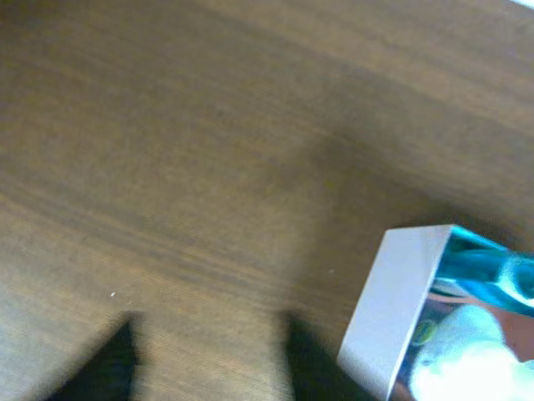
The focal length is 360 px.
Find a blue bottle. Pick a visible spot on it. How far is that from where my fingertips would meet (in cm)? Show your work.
Where the fingertips would meet: at (211, 329), depth: about 9.5 cm
Blue bottle: at (518, 282), depth: about 22.0 cm
Forward = object depth - fingertip depth = 22.0 - 9.5 = 12.5 cm
Right of the fingertips: about 18.8 cm
Down from the fingertips: about 1.6 cm
Distance = sqrt(forward^2 + right^2 + down^2) = sqrt(12.5^2 + 18.8^2 + 1.6^2) = 22.6 cm
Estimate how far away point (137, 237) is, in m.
0.35
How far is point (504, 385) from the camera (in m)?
0.21
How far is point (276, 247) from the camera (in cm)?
35.3
